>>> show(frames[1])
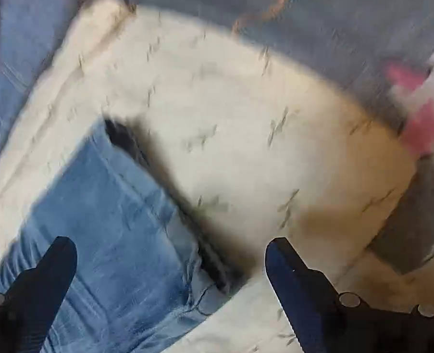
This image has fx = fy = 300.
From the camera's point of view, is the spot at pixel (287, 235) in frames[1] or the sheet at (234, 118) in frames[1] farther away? sheet at (234, 118) in frames[1]
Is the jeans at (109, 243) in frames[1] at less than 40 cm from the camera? yes
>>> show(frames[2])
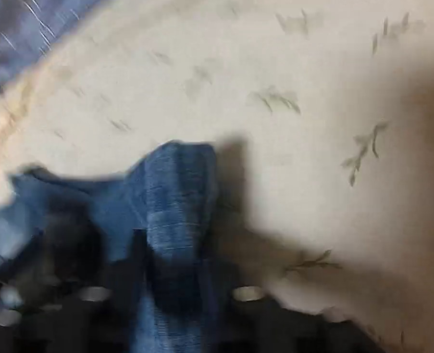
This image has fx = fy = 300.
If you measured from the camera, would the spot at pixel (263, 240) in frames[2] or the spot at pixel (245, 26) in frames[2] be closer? spot at pixel (263, 240) in frames[2]
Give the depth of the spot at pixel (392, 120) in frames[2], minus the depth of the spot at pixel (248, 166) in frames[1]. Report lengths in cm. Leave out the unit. -7.4
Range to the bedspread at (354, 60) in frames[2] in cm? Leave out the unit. 11.3
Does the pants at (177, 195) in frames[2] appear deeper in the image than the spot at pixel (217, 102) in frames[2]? no
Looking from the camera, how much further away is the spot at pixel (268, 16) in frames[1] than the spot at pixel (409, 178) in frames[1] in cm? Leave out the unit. 6.8
